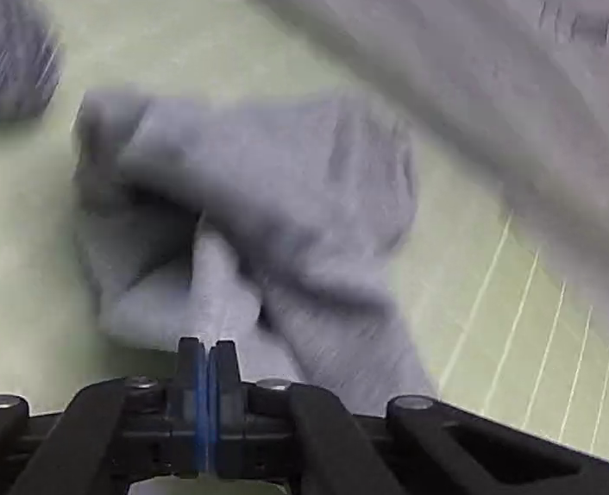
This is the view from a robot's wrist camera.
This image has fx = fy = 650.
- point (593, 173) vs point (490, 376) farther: Point (593, 173).
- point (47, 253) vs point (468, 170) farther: Point (468, 170).
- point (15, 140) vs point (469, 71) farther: Point (469, 71).
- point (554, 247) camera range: 535 millimetres.
